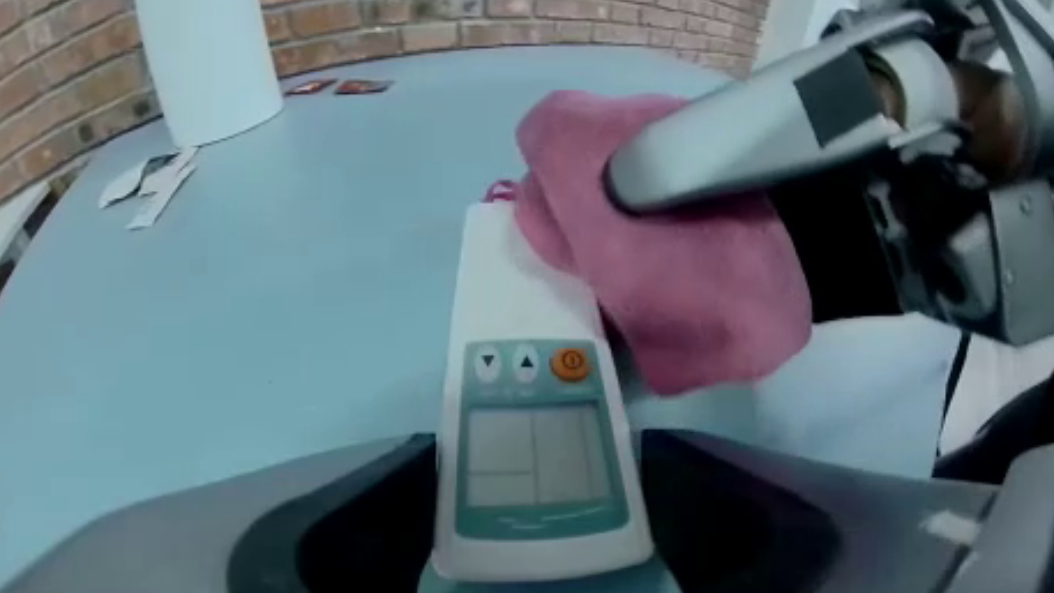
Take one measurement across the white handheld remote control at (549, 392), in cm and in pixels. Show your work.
Physical span ≈ 5.0 cm
Endpoints: (446, 392), (619, 392)
Span in pixels = 619 − 446 = 173 px
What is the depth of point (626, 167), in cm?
10.0
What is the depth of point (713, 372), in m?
0.09
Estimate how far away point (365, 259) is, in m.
0.17
